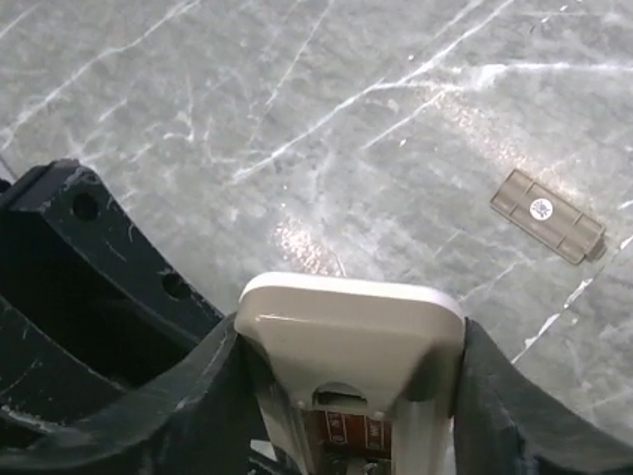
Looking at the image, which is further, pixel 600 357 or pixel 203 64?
pixel 203 64

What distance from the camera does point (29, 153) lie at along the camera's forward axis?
46.2 cm

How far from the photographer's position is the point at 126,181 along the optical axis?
16.36 inches

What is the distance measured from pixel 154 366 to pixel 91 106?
0.306 metres

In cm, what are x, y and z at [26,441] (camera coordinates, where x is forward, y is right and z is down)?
(13.8, -6.6, 4.6)

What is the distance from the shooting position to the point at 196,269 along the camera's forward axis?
0.379 metres

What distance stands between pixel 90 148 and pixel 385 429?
361 millimetres

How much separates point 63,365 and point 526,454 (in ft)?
0.384

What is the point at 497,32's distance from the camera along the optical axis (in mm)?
315

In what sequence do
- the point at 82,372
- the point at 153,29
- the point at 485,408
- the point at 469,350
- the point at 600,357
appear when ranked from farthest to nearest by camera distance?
1. the point at 153,29
2. the point at 600,357
3. the point at 82,372
4. the point at 469,350
5. the point at 485,408

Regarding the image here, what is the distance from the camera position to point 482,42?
0.318m

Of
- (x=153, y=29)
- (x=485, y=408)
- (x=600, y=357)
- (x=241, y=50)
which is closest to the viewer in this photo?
(x=485, y=408)

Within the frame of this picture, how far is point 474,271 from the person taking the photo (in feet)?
0.991

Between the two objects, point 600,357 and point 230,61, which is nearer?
point 600,357

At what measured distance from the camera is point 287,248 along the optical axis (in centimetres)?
35.3

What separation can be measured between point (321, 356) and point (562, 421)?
0.183ft

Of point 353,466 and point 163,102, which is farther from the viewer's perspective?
point 163,102

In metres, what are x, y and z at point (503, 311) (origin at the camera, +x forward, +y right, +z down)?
(0.292, 0.096, 0.038)

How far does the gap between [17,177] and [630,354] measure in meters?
0.434

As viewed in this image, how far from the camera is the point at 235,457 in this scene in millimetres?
108

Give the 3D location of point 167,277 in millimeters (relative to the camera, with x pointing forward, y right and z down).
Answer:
(175, -43, 12)

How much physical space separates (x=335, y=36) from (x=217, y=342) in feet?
0.910

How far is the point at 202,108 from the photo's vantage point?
39.5cm
